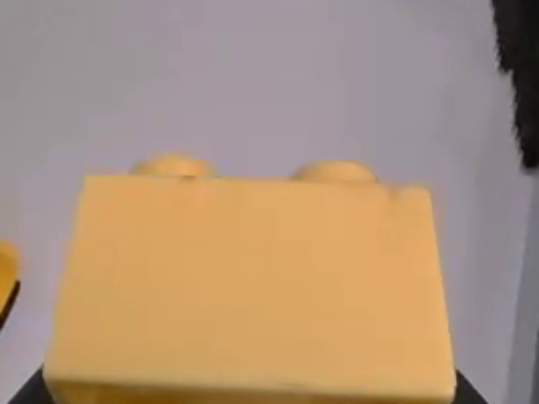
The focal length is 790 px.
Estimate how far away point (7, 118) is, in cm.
32.0
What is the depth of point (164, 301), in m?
0.065
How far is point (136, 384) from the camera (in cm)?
6.2
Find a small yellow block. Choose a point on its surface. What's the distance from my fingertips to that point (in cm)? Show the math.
Where the fingertips would meet: pixel (235, 372), depth ≈ 9.5 cm
Small yellow block: pixel (247, 370), depth ≈ 6.2 cm
Forward = object depth - fingertip depth = 6.2 - 9.5 = -3.3 cm
Right of the fingertips ≈ 0.1 cm
Down from the fingertips ≈ -1.2 cm
Straight-line distance = √(forward² + right² + down²) = √((-3.3)² + 0.1² + (-1.2)²) = 3.5 cm
